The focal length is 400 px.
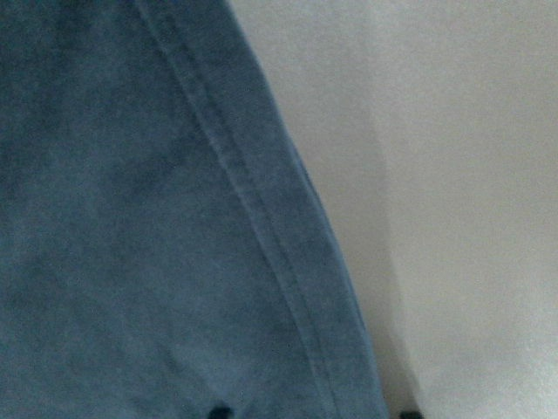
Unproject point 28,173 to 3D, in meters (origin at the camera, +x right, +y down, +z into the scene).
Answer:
(-0.074, -0.010, 0.118)

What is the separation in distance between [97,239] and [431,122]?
105 mm

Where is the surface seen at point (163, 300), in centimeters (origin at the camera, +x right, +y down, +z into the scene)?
(-3.6, 2.8, 12.4)

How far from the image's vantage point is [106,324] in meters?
0.129

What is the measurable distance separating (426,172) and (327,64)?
1.69 inches

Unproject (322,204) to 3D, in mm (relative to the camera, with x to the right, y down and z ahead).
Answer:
(12, -1, 119)

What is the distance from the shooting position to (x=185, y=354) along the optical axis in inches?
5.08

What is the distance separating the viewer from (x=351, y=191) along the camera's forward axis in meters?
0.122

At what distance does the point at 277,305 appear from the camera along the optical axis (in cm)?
12.3

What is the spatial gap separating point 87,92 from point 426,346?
0.129 metres

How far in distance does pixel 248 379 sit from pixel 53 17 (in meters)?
0.119

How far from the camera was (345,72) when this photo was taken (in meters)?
0.114

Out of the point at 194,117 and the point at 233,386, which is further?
the point at 233,386

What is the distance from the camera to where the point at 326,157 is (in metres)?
0.120

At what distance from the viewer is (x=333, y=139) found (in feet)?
0.391

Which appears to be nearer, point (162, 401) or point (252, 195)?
point (252, 195)

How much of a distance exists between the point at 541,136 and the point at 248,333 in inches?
4.09

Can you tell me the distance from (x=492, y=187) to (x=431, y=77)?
0.037 metres

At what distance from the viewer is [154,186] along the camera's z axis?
4.57 inches

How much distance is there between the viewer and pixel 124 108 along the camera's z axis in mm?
110

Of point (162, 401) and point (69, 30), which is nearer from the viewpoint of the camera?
point (69, 30)
